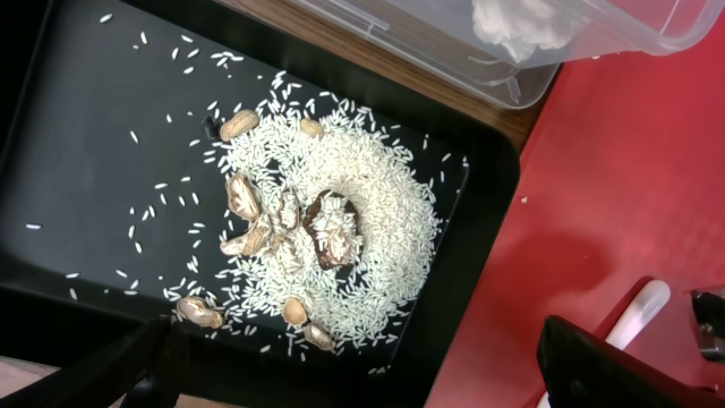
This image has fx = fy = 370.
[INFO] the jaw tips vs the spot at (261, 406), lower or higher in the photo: higher
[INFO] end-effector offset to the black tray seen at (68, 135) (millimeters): left: 154, then up: 21, then forward: 116
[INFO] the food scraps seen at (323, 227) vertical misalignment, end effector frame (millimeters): down: 24
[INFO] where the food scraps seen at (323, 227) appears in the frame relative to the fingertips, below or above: above
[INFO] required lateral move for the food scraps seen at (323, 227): left
